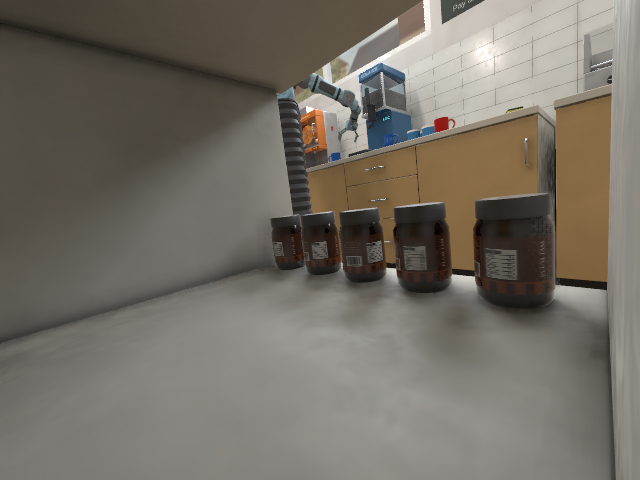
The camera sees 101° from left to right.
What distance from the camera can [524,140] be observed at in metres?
1.248

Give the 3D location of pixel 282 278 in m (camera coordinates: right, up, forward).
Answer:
(-0.069, -0.071, 0.492)

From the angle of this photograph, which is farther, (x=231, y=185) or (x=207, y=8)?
(x=231, y=185)

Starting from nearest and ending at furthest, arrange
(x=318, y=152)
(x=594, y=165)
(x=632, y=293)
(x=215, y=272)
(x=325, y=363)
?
(x=632, y=293) < (x=325, y=363) < (x=215, y=272) < (x=594, y=165) < (x=318, y=152)

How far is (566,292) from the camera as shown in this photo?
0.946 feet

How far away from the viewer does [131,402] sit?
19.6cm

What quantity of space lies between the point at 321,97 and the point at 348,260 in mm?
2950

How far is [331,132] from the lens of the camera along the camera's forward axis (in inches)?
103.53

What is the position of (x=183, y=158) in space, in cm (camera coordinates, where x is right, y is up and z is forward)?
(-25.5, 15.2, 49.6)

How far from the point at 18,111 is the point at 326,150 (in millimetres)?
2400

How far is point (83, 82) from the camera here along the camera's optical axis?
0.400m

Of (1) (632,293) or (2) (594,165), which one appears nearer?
(1) (632,293)

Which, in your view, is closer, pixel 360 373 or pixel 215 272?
pixel 360 373

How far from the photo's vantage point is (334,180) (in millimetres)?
2137

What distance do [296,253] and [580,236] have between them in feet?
4.416

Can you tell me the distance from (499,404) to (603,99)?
4.935 feet

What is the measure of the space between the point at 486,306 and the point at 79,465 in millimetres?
340

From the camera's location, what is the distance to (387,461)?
0.129 metres

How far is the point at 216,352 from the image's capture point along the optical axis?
0.831 feet

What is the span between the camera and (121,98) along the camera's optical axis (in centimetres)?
43.1

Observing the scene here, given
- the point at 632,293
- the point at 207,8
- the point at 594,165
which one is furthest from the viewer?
the point at 594,165

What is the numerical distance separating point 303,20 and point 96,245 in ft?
1.552

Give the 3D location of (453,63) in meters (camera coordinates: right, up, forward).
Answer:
(0.976, 1.290, 1.946)
